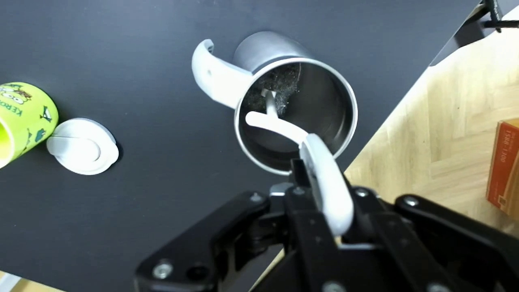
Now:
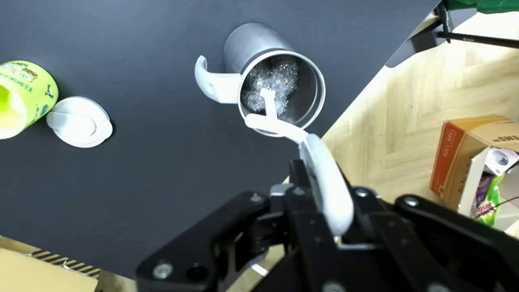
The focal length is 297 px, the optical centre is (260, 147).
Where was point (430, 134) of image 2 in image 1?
[483, 138]
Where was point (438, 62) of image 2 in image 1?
[486, 56]
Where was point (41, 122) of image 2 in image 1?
[41, 149]
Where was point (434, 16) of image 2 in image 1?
[479, 5]
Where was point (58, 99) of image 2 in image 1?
[58, 122]
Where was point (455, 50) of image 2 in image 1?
[507, 40]
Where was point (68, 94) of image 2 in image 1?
[69, 116]
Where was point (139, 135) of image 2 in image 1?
[149, 157]
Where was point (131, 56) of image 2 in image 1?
[134, 67]
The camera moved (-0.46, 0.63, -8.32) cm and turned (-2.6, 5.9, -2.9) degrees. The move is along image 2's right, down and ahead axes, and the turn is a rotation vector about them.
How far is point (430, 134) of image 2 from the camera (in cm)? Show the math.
Match in image 1: (483, 138)
Lens distortion: small
Corrected for the turn = (483, 138) rotated by (2.6, -5.9, 2.9) degrees = (439, 135)
Parallax in x = 439 - 430 = 9 px, too small to triangulate
Depth by eye ≈ 150.8 cm
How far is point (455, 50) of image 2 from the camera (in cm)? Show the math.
Match in image 1: (507, 40)
Lens distortion: small
Corrected for the turn = (507, 40) rotated by (2.6, -5.9, 2.9) degrees = (467, 45)
Parallax in x = 467 - 455 = 12 px
Pixels from centre = 467 - 260 = 207 px
Depth = (focal length · move right - pixels from centre · move ahead) / parallax = (297 · (-0.46) - 207 · (-8.32)) / 12 = (-136.62 - (-1722.24)) / 12 = 1585.62 / 12 = 132.1 cm
